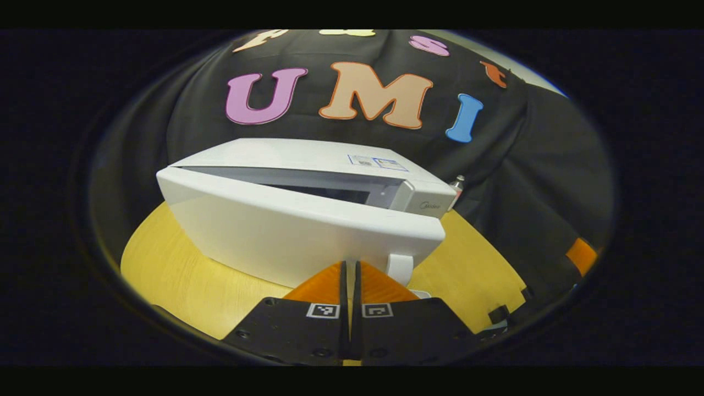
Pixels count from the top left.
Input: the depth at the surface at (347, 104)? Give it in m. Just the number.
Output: 0.485
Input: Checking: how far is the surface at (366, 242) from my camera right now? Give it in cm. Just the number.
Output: 13.5
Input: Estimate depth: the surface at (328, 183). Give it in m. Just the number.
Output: 0.212
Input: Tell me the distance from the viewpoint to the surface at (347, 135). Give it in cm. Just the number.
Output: 54.7
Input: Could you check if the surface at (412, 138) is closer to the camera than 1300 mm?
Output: yes
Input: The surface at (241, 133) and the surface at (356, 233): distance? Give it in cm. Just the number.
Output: 62.0
